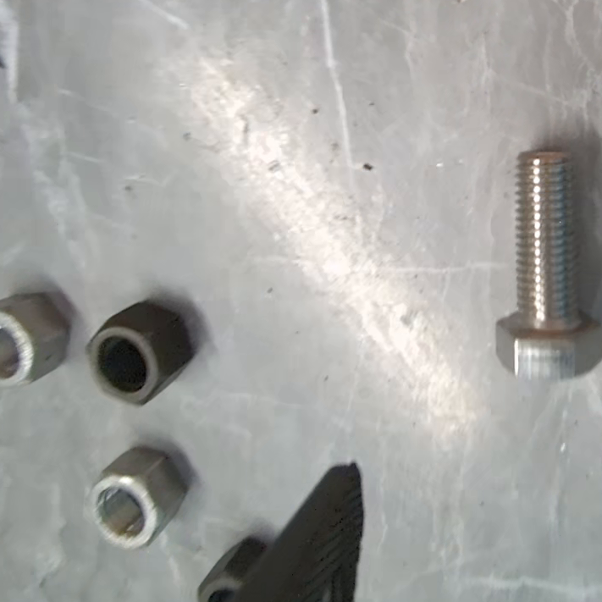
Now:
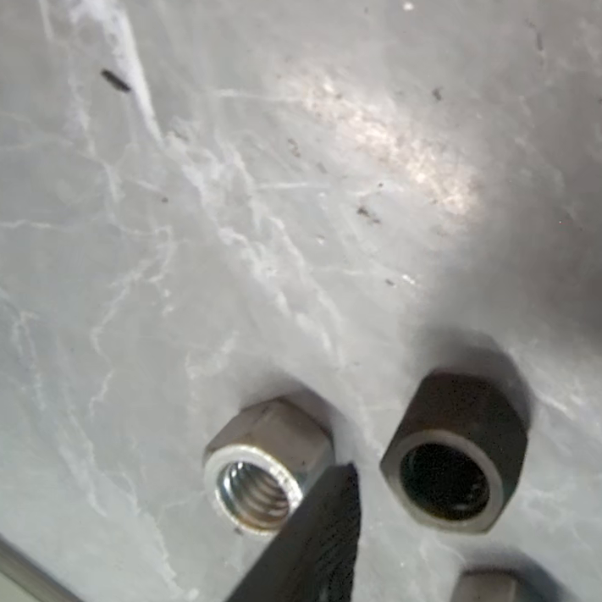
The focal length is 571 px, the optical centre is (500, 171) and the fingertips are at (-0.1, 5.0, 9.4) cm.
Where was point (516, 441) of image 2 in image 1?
[177, 352]
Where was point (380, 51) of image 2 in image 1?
[159, 102]
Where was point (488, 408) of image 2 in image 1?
[166, 327]
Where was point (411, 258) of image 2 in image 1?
[149, 225]
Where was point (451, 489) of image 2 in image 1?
[125, 370]
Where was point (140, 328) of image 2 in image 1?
out of view
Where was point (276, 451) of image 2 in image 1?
[23, 323]
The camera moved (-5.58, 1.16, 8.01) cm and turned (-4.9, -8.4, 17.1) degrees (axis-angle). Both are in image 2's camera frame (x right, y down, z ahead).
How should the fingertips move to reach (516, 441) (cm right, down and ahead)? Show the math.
In image 1: (177, 352)
Lens distortion: small
With the camera's turn undone = (177, 352) rotated by (4.9, 8.4, -17.1) degrees = (339, 358)
Parallax in x = 339 - 516 = -177 px
Pixels from centre = 339 - 500 = -161 px
Depth = (focal length · move right - pixels from centre · move ahead) / parallax = (571 · (-5.58) - (-161) · 8.01) / (-177) = (-3186.18 - (-1289.61)) / (-177) = -1896.57 / (-177) = 10.7 cm
Right of the camera ≈ 0.3 cm
Down from the camera ≈ 4.7 cm
Offset = (right, down, depth) - fingertips = (0.3, 4.7, 10.7) - (-0.1, 5.0, 9.4) = (0.4, -0.3, 1.3) cm
Is that point where the fingertips would close? maybe
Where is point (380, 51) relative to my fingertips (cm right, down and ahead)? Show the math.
In image 1: (159, 102)
Lens distortion: small
With the camera's turn undone = (159, 102) rotated by (4.9, 8.4, -17.1) degrees = (250, 145)
Parallax in x = 250 - 380 = -130 px
Pixels from centre = 250 - 500 = -250 px
Depth = (focal length · move right - pixels from centre · move ahead) / parallax = (571 · (-5.58) - (-250) · 8.01) / (-130) = (-3186.18 - (-2002.5)) / (-130) = -1183.68 / (-130) = 9.1 cm
Right of the camera = (x - centre x) · depth / focal length = (380 - 500) · 9.1 / 571 = -1.9 cm
Down from the camera = (y - centre y) · depth / focal length = (51 - 171) · 9.1 / 571 = -1.9 cm
Offset = (right, down, depth) - fingertips = (-1.9, -1.9, 9.1) - (-0.1, 5.0, 9.4) = (-1.8, -6.9, -0.3) cm
Is that point where the fingertips would close? no
